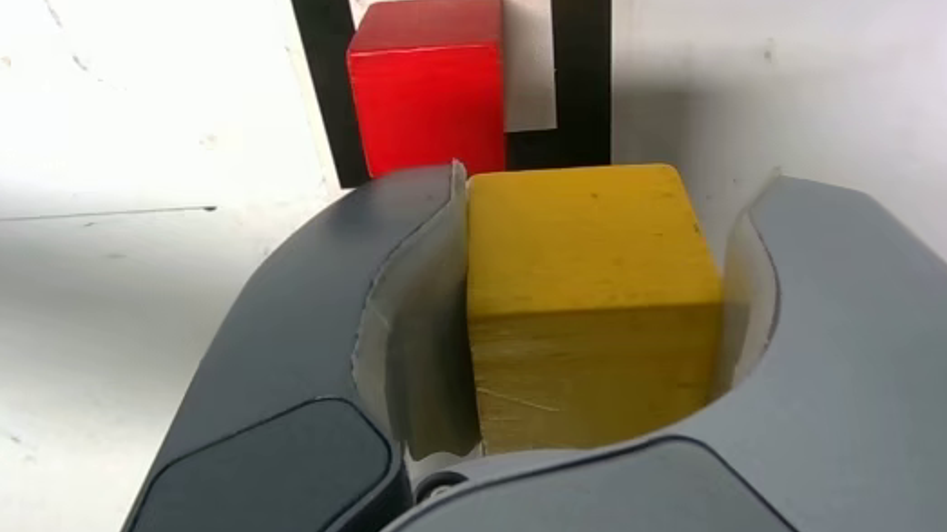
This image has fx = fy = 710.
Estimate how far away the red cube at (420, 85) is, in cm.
18.6
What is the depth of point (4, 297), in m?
0.303
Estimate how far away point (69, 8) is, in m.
0.221
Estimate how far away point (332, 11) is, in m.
0.218
